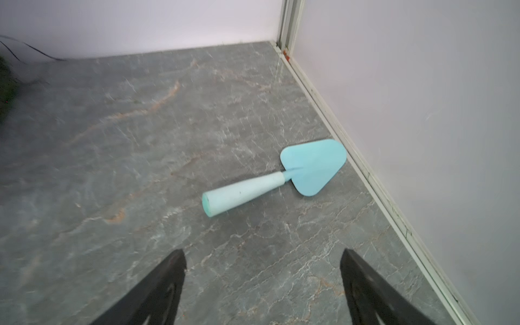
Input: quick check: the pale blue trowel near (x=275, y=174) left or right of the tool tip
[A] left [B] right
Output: [B]
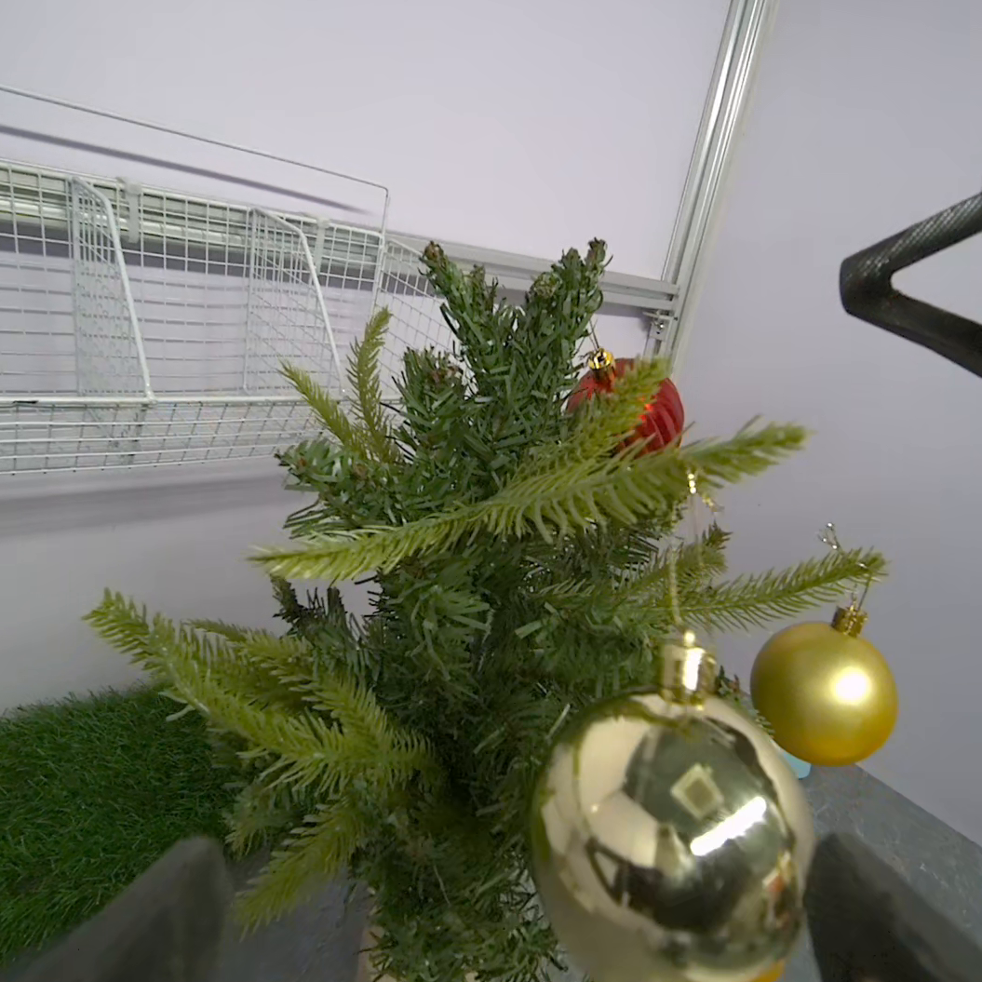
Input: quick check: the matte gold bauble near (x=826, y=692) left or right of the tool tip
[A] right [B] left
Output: [A]
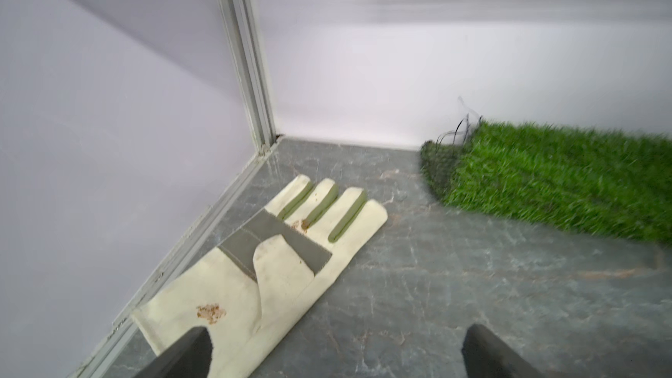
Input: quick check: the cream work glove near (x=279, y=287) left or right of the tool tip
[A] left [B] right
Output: [A]
